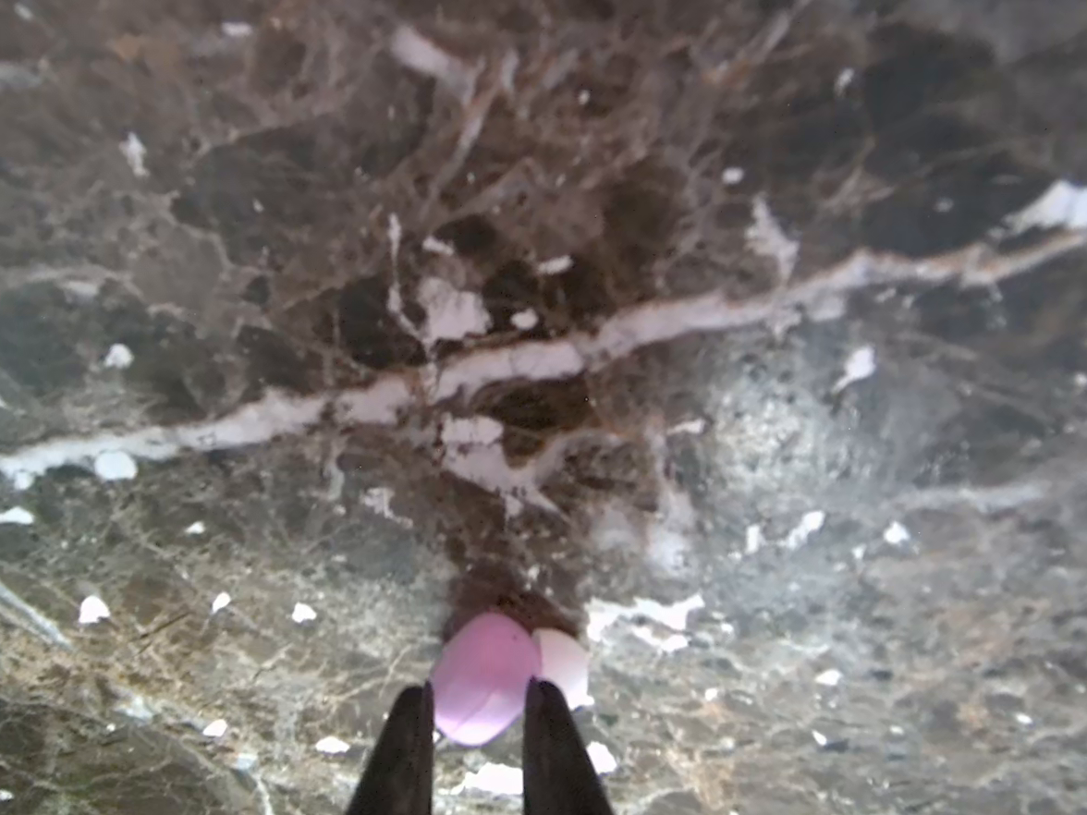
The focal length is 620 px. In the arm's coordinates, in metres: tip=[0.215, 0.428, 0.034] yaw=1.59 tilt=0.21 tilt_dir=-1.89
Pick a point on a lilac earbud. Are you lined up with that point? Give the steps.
Lilac earbud: pixel (480, 676)
Where the gripper would land: (472, 689)
Offset right in the image ≈ 0.001 m
Offset up in the image ≈ 0.002 m
Image right, in the arm's axes = (cos(yaw), sin(yaw)) = (cos(1.59), sin(1.59)) = (-0.019, 1.000)
Image up, in the arm's axes = (-sin(yaw), cos(yaw)) = (-1.000, -0.019)
Move = offset right × image right + offset up × image up = 0.001 × (-0.019, 1.000) + 0.002 × (-1.000, -0.019) = (-0.002, 0.001) m
Goal = tip + move = (0.215, 0.428) + (-0.002, 0.001) = (0.213, 0.429) m
Length of the move = √((-0.002)² + 0.001²) = 0.002 m
Lined up (within 0.02 m)? 0.002 < 0.02, so yes
